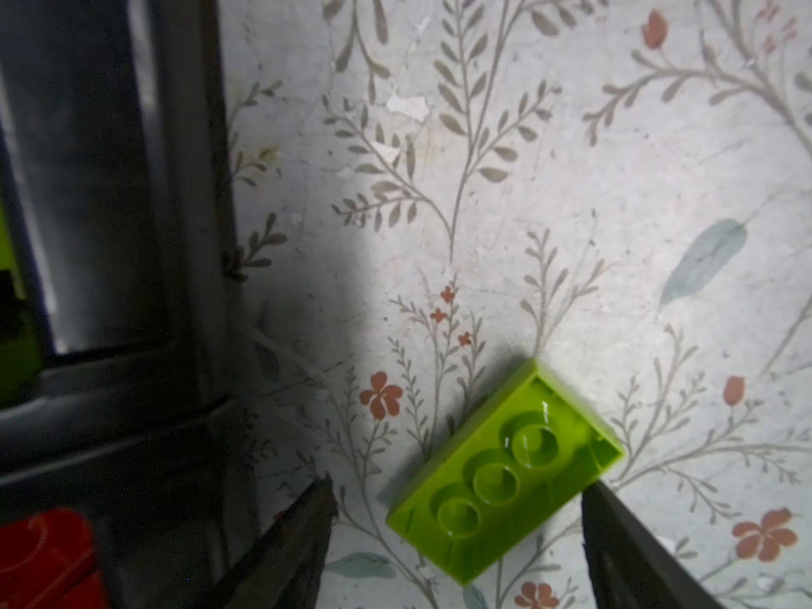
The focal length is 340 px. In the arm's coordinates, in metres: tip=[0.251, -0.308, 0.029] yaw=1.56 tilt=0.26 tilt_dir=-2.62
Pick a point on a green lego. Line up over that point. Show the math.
Green lego: pixel (533, 447)
Spot straight below the gripper: (455, 488)
Gap right in the image ≈ 0.021 m
Gap up in the image ≈ 0.014 m
Image right, in the arm's axes = (cos(yaw), sin(yaw)) = (cos(1.56), sin(1.56)) = (0.011, 1.000)
Image up, in the arm's axes = (-sin(yaw), cos(yaw)) = (-1.000, 0.011)
Move = gap right × image right + gap up × image up = 0.021 × (0.011, 1.000) + 0.014 × (-1.000, 0.011) = (-0.014, 0.021) m
New position = tip + move = (0.251, -0.308) + (-0.014, 0.021) = (0.237, -0.287) m
Distance to move = √((-0.014)² + 0.021²) = 0.025 m
Lined up to begin with (within 0.02 m)? 0.025 ≥ 0.02, so no
